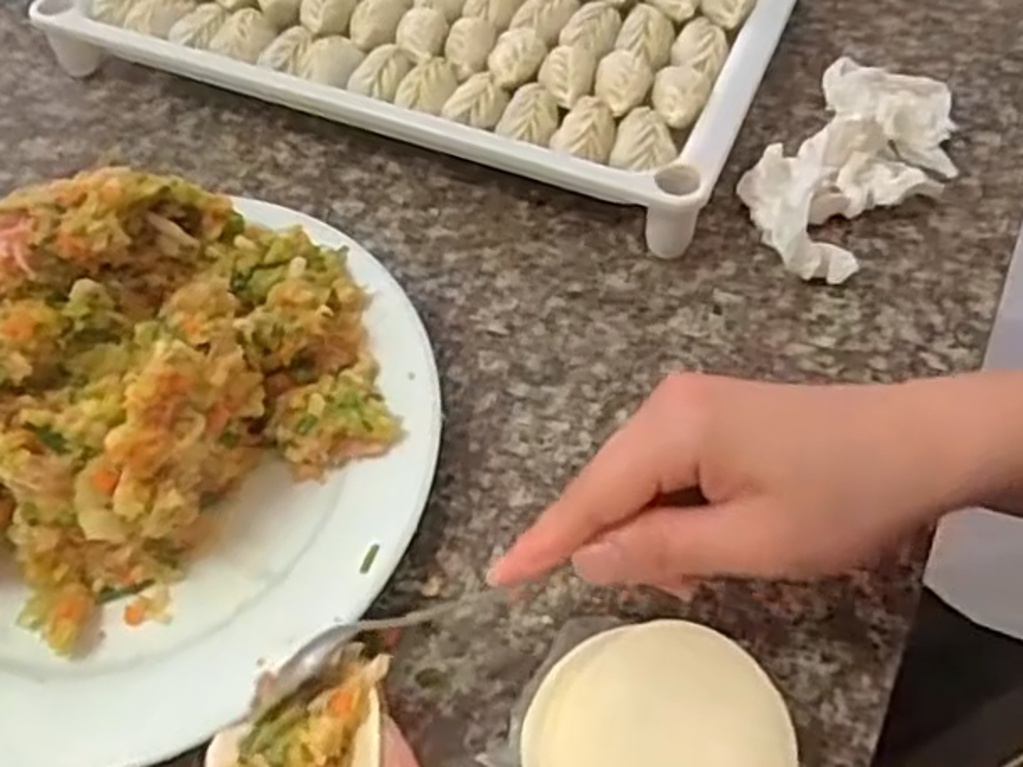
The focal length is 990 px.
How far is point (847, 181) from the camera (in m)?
0.449
